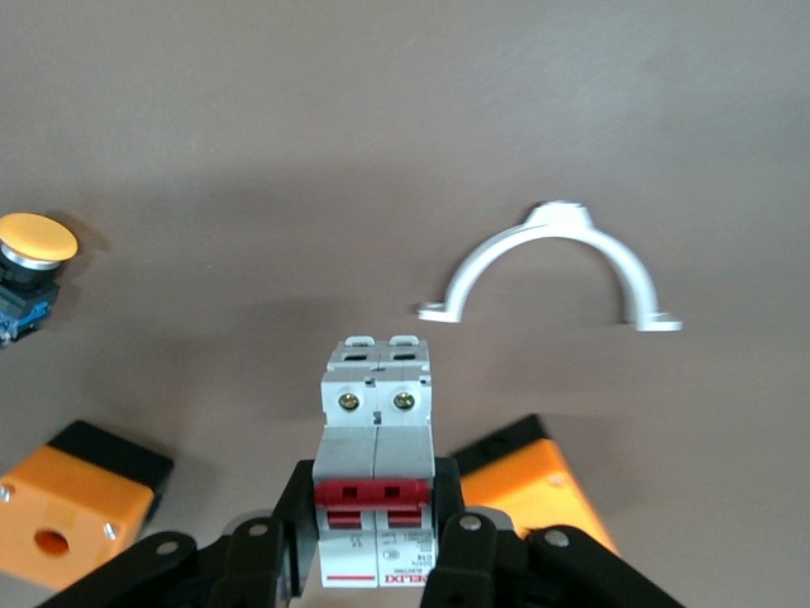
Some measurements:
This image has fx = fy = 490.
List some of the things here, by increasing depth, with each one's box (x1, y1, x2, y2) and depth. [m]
1. white plastic arch bracket: [418, 200, 682, 332], 0.277 m
2. yellow push button switch: [0, 213, 78, 262], 0.282 m
3. orange black block: [452, 415, 616, 552], 0.293 m
4. orange black block: [0, 421, 173, 589], 0.300 m

